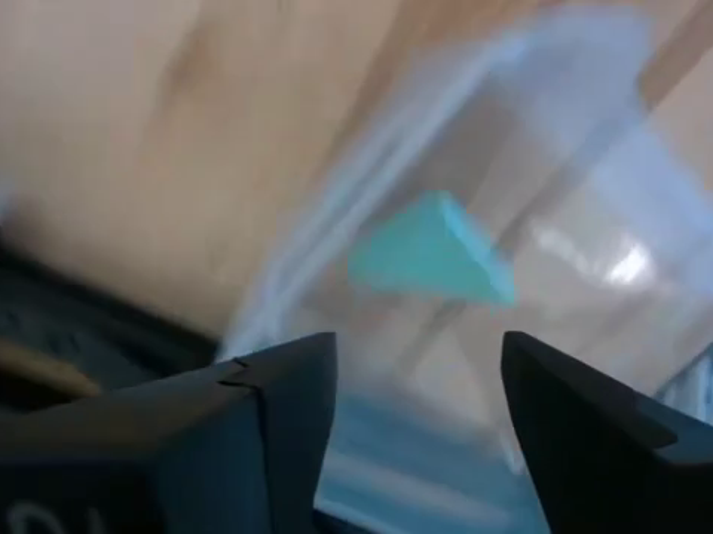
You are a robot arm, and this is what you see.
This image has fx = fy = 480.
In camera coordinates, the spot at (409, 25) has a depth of 15.3 centimetres.
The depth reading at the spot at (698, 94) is 17.6 centimetres.
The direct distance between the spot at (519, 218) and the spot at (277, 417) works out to 15.1 centimetres.
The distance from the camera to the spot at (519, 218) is 19.1 centimetres.
